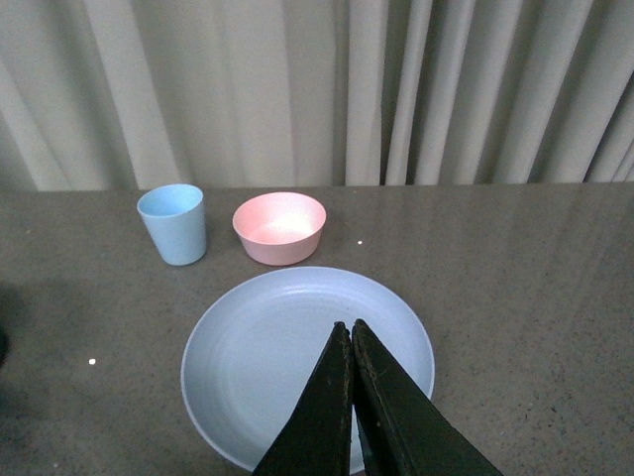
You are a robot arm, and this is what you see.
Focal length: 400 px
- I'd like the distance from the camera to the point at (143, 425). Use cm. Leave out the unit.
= 33.3
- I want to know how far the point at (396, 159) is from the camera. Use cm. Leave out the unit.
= 64.7
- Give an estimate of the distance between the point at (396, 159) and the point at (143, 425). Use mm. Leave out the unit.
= 512
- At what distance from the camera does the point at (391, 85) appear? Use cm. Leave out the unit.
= 59.0
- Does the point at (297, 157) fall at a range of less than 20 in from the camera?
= No
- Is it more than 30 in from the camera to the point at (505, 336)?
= No
